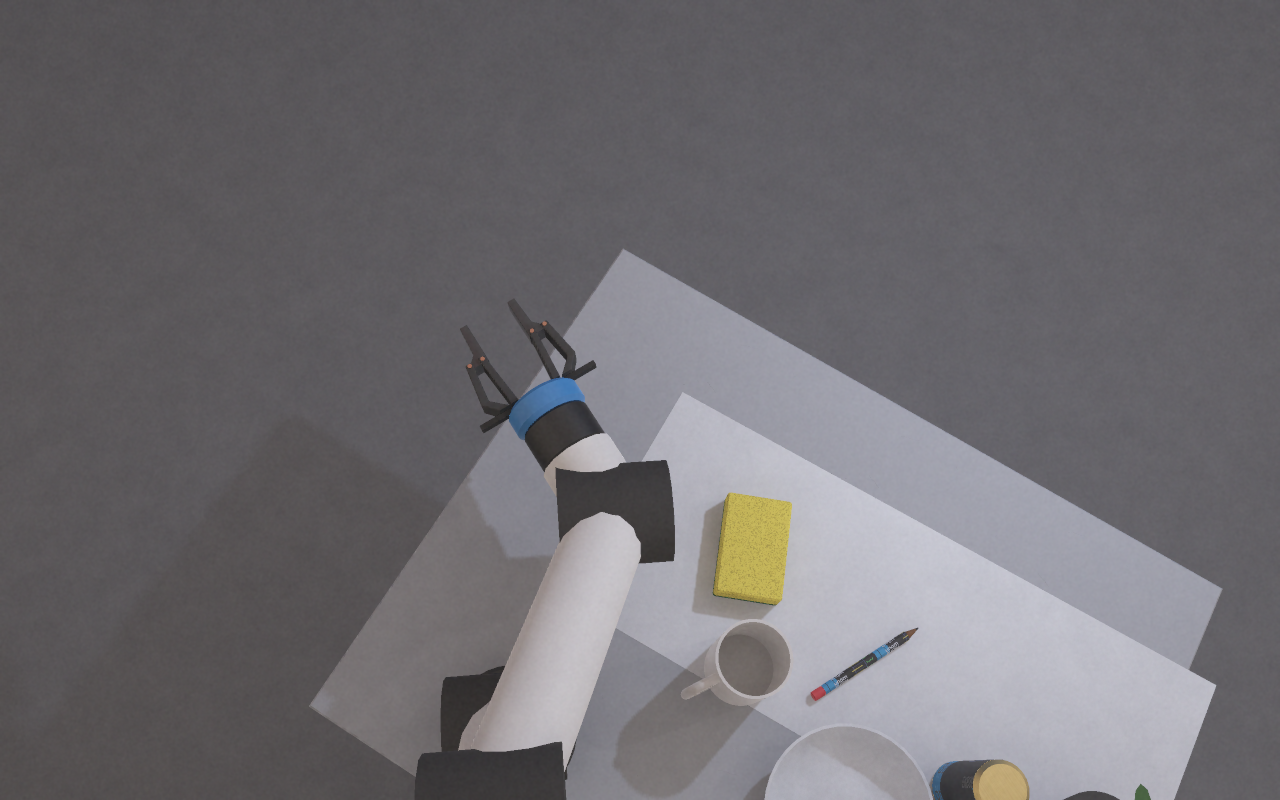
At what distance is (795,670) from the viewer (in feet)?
3.818

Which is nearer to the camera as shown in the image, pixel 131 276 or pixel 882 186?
pixel 131 276

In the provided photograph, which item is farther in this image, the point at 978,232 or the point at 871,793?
the point at 978,232

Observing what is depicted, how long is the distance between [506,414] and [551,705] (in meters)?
0.332

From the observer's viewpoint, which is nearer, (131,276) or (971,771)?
(971,771)

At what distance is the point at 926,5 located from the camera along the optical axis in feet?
7.448

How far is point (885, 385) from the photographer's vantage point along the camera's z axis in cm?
198.9

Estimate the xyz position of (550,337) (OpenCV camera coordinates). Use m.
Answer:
(-0.092, -0.064, 1.127)

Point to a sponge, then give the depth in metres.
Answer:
(752, 549), 1.172 metres

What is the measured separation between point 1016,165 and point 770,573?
132.8 centimetres

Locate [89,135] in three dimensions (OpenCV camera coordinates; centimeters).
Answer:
(-104.6, -50.2, 207.5)

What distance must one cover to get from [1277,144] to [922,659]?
1.626 meters

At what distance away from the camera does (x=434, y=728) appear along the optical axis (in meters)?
1.127

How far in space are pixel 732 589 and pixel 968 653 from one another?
10.53 inches

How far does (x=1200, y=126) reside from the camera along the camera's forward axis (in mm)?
2206

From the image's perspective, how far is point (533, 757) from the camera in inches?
32.32

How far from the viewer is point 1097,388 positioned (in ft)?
6.587

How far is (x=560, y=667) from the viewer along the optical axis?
891 millimetres
